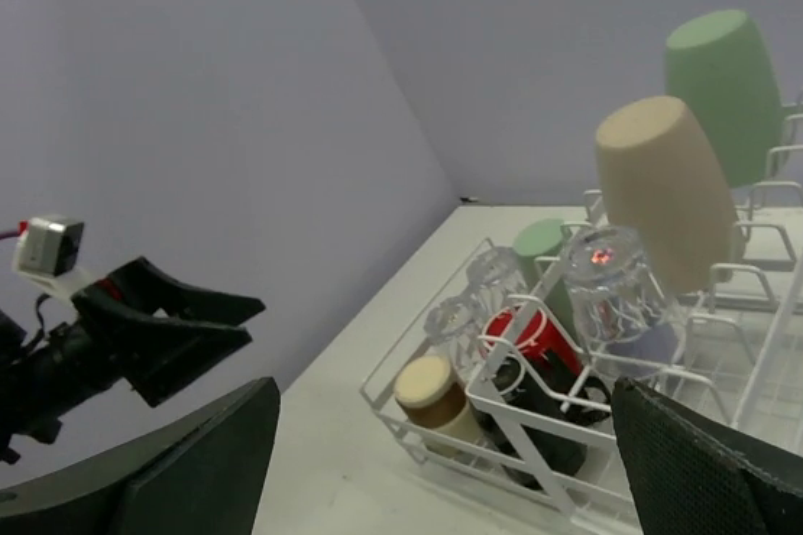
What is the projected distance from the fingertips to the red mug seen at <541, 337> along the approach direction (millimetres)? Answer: Approximately 224 mm.
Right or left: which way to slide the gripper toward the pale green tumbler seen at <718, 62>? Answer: That's right.
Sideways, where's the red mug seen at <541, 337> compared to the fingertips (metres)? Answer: Estimate: 0.087 m to the right.
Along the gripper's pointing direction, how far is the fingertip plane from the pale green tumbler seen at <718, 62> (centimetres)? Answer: 25.7 cm in the pointing direction.
